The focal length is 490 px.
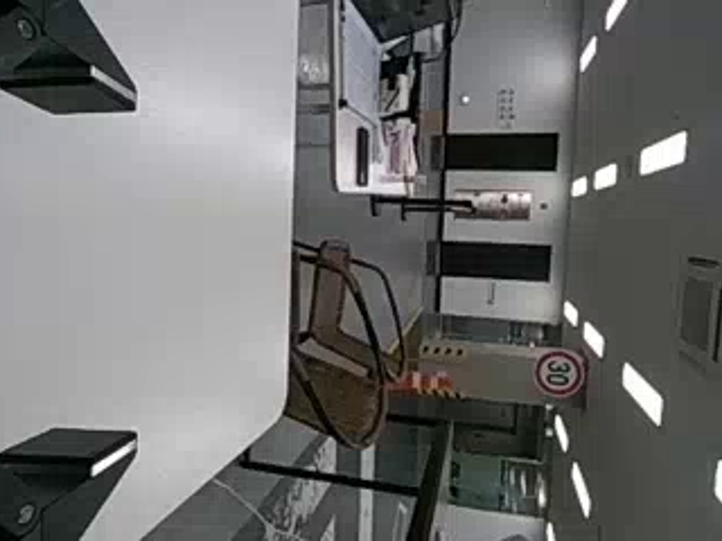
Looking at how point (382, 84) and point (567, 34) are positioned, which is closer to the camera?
point (382, 84)

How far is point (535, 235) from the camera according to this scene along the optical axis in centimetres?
955.3

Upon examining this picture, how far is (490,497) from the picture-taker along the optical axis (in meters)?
9.49

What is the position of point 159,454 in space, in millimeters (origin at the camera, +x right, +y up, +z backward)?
(-165, -150, -399)

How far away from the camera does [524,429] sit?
32.873 feet

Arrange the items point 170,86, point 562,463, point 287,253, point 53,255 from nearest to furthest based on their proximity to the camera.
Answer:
1. point 53,255
2. point 170,86
3. point 287,253
4. point 562,463

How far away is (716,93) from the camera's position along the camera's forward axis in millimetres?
3719

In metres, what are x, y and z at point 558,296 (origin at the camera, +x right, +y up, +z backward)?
(3.860, -0.508, -9.546)

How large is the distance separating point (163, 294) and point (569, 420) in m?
8.90

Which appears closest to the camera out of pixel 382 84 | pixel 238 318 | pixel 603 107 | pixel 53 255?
pixel 53 255

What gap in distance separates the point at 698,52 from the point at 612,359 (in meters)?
3.53

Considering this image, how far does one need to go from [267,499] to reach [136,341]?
2.67 meters

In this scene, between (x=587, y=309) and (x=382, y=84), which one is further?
(x=587, y=309)

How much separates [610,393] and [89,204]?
6.73m

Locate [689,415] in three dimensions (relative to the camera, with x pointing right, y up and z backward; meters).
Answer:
(2.613, -1.161, -3.857)

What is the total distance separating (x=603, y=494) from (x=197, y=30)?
710.6 cm

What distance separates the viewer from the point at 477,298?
989.2 centimetres

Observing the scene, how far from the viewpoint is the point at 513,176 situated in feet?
31.26

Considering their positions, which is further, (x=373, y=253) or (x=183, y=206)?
(x=373, y=253)

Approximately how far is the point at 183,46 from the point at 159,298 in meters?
0.21

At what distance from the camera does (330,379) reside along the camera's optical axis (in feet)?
5.45

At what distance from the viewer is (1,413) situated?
26.5cm

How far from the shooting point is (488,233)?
9749mm
